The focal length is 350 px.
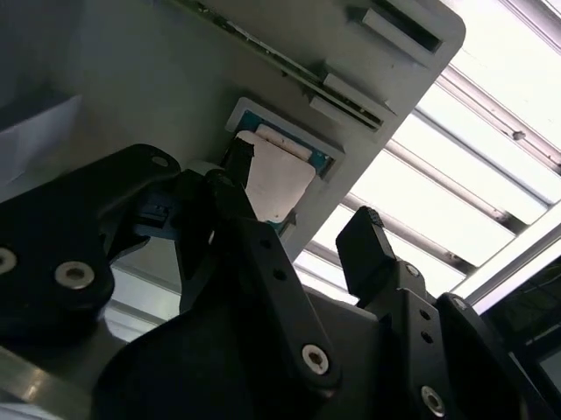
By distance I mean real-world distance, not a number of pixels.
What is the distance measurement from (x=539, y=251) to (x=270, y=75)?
200mm

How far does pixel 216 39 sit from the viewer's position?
0.495 feet

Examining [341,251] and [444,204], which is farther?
[444,204]

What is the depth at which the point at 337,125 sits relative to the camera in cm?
16.9

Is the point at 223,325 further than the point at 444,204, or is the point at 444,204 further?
the point at 444,204

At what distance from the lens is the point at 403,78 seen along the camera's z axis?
0.518ft

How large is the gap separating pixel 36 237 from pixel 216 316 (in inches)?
1.51

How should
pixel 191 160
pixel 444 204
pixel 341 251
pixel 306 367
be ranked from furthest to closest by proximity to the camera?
1. pixel 444 204
2. pixel 191 160
3. pixel 341 251
4. pixel 306 367

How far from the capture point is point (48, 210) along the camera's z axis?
0.072 meters

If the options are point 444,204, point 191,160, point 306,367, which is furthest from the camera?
point 444,204

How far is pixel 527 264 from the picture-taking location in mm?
223

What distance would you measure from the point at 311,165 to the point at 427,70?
0.067 meters

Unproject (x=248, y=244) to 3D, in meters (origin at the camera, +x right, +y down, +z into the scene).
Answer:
(-0.008, 0.009, 0.085)

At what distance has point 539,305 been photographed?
1.351 meters

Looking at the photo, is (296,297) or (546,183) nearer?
(296,297)

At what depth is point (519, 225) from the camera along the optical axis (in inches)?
8.29

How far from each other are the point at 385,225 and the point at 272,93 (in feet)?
0.343

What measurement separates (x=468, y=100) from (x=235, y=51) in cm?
11.6

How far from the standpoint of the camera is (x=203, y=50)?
0.153 m

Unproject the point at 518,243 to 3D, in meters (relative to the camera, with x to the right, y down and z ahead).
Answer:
(0.150, 0.023, 0.215)

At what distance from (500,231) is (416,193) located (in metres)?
0.063

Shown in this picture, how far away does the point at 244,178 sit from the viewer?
5.01 inches

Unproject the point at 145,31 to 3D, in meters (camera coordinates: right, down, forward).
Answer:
(-0.058, -0.077, 0.149)
